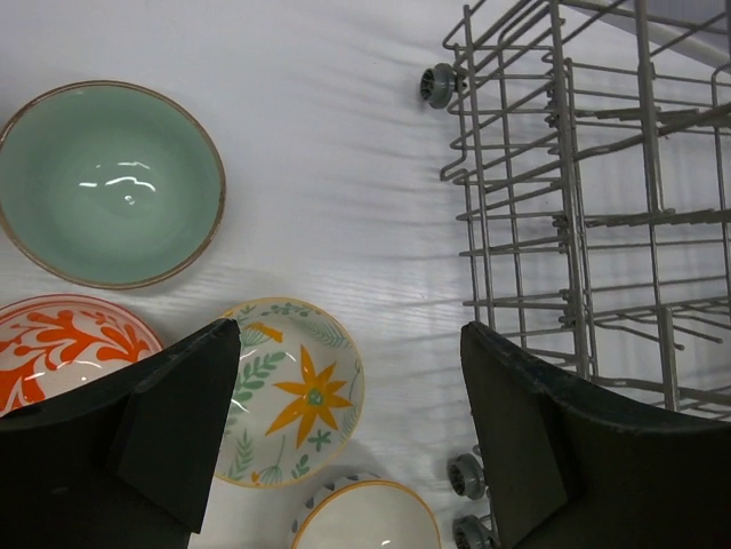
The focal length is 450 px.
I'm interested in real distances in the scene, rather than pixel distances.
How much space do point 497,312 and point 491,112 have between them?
16.9 centimetres

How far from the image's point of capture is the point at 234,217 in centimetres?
33.4

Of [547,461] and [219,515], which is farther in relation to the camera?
[219,515]

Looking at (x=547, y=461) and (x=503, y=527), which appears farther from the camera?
(x=503, y=527)

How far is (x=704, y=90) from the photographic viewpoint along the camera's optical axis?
0.51m

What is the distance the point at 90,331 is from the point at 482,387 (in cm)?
26.0

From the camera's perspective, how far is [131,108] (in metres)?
0.27

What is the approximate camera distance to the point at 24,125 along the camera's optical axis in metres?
0.24

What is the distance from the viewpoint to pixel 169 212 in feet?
0.99

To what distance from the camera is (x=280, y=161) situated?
0.35 m

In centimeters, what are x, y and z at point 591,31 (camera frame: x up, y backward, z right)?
(26.0, -46.1, 23.1)

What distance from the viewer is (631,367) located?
43.9 centimetres

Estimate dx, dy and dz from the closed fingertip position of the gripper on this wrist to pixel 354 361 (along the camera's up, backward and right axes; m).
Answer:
(-0.039, -0.159, -0.004)

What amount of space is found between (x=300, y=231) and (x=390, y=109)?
134 millimetres

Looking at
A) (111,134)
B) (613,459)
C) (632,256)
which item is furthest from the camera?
(632,256)

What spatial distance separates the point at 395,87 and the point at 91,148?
24.1cm

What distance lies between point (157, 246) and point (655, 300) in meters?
0.45

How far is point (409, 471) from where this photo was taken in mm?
368

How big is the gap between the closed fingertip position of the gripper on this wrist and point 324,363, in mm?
187

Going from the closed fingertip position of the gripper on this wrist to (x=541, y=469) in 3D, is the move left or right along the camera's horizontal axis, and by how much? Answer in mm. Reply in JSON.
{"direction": "right", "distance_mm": 37}

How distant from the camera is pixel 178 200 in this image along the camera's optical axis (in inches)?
11.77

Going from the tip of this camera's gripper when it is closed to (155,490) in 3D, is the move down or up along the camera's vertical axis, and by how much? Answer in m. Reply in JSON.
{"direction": "down", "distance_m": 0.027}

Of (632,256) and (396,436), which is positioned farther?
(632,256)

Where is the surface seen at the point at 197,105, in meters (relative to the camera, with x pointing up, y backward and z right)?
(0.130, -0.330, -0.128)

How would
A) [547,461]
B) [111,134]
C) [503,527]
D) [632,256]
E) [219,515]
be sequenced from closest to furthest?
1. [547,461]
2. [503,527]
3. [111,134]
4. [219,515]
5. [632,256]

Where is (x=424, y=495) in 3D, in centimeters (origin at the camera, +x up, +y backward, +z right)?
(-17.9, -37.1, 4.6)

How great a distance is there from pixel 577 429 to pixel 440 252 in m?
0.33
